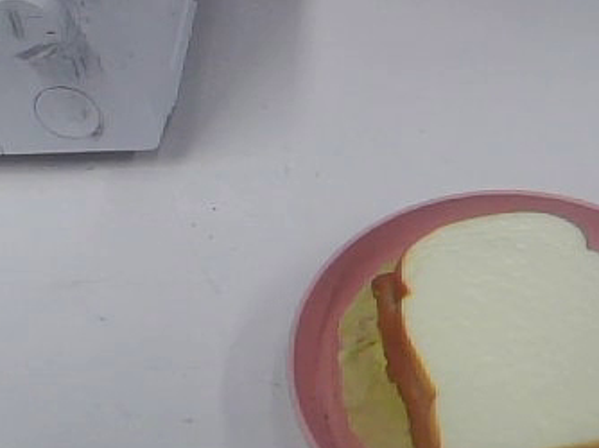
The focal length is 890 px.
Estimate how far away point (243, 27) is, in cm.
63.6
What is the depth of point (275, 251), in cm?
49.2
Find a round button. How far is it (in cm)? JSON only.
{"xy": [69, 113], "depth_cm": 50.4}
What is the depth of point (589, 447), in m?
0.353
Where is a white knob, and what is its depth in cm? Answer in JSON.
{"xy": [27, 13], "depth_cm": 43.9}
